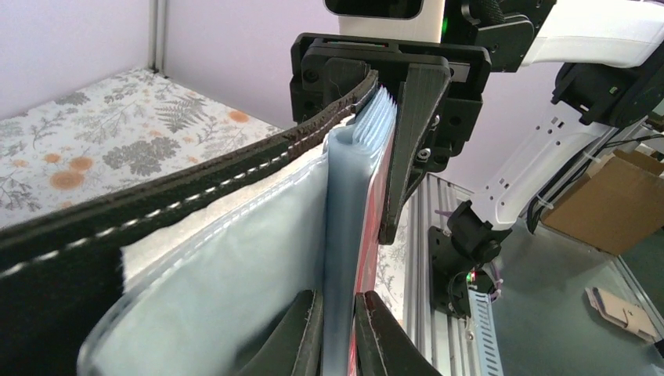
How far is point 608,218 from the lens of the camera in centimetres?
83.7

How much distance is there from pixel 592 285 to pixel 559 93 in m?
0.563

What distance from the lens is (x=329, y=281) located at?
3.96 inches

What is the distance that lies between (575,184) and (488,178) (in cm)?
20.0

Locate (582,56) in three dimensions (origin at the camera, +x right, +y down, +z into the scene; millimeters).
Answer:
(228, -120, 307)

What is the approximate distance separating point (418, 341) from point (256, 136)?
509mm

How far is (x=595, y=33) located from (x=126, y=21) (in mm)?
805

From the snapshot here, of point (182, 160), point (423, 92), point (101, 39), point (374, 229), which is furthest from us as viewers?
point (101, 39)

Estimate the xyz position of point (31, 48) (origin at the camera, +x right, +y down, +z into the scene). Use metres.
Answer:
(-0.483, -0.222, 0.538)

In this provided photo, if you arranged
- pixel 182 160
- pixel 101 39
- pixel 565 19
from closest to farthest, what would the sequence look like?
pixel 565 19, pixel 182 160, pixel 101 39

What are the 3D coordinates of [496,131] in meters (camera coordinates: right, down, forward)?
(0.379, -0.130, 0.787)

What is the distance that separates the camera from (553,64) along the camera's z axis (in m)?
0.686

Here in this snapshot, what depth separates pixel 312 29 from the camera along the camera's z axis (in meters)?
0.736

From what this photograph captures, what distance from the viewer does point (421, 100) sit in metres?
0.147

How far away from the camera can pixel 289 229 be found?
0.080 meters

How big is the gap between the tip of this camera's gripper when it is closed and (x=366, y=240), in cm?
2.1

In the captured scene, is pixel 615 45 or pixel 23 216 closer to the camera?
pixel 615 45

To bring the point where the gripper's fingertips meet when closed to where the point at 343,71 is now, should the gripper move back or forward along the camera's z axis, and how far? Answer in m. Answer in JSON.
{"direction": "forward", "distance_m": 0.062}

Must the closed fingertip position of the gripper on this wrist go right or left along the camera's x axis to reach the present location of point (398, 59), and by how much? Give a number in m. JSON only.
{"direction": "right", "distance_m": 0.029}

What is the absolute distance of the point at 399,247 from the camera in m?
0.637

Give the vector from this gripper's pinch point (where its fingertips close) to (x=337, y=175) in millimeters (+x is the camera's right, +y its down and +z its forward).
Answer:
(-1, -37, -10)

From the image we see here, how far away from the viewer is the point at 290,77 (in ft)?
2.648

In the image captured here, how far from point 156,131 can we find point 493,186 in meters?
0.602

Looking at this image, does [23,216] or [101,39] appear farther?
[101,39]

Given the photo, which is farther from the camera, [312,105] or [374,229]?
[312,105]

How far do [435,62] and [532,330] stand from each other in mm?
610

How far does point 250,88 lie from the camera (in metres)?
0.840
